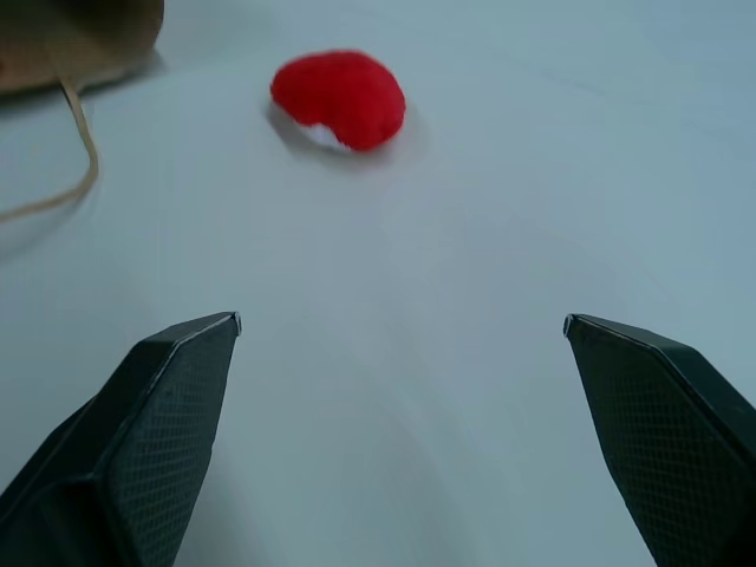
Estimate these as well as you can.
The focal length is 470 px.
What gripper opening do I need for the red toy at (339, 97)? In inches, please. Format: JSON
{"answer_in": 2.3}

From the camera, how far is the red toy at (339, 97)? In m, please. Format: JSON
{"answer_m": 0.213}

